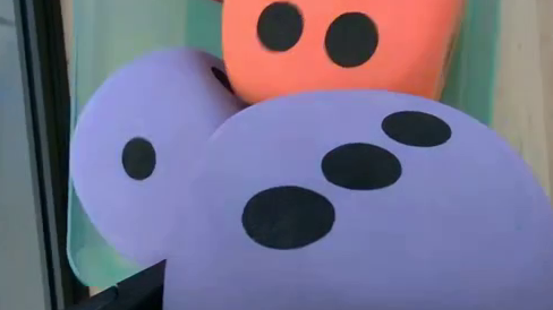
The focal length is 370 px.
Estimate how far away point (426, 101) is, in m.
0.087
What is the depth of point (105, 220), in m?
0.133
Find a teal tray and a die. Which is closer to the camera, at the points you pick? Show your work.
Teal tray: at (139, 16), depth ~ 21.9 cm
Die: at (162, 103), depth ~ 12.8 cm
Depths: 12.8 < 21.9
Closer: die
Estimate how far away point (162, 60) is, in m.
0.132
